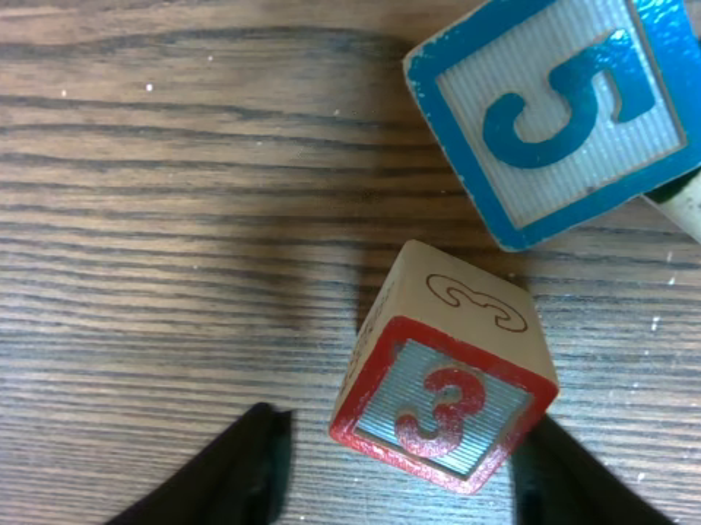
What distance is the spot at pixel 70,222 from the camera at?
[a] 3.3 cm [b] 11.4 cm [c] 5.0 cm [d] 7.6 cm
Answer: b
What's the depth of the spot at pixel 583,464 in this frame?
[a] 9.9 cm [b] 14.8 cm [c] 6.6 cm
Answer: c
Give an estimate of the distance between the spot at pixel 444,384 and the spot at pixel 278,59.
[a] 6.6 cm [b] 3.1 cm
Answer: a
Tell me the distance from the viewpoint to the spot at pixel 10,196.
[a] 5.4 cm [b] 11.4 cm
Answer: b
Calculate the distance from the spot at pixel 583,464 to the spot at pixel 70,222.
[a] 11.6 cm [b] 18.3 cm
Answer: a
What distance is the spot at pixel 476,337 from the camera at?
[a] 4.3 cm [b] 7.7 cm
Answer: b
